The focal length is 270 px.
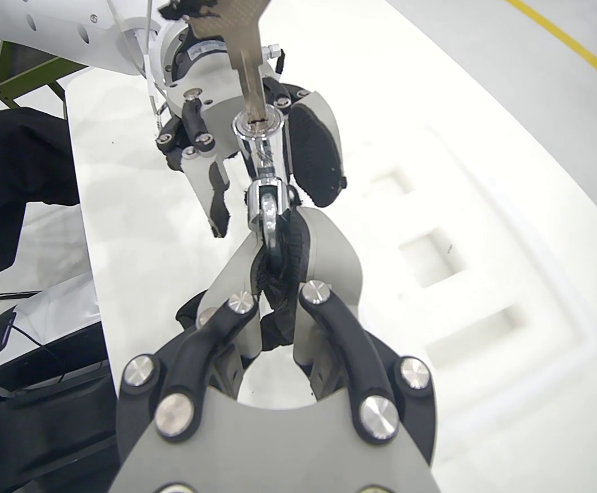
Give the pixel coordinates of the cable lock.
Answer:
(266, 167)

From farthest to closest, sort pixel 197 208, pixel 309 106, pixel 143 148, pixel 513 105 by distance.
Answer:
pixel 513 105, pixel 143 148, pixel 197 208, pixel 309 106

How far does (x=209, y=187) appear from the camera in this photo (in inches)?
5.79

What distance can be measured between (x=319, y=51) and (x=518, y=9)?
1.879 meters

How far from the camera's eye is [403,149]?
318 mm

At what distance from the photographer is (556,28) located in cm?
131.6

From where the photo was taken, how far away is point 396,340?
258 mm

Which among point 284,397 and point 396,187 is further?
point 396,187

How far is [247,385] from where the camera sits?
287 millimetres

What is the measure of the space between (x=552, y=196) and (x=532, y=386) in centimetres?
23.2

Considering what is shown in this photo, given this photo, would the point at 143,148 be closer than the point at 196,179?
No

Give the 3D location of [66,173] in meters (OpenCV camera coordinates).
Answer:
(-0.463, -0.143, 0.494)

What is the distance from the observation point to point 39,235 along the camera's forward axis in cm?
99.5

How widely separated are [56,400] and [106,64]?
2.210 feet

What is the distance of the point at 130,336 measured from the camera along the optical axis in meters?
0.309

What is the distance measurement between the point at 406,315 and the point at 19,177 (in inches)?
27.05

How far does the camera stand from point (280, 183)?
116 millimetres

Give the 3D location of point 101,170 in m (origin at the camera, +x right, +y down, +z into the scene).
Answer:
(-0.302, -0.115, 0.385)
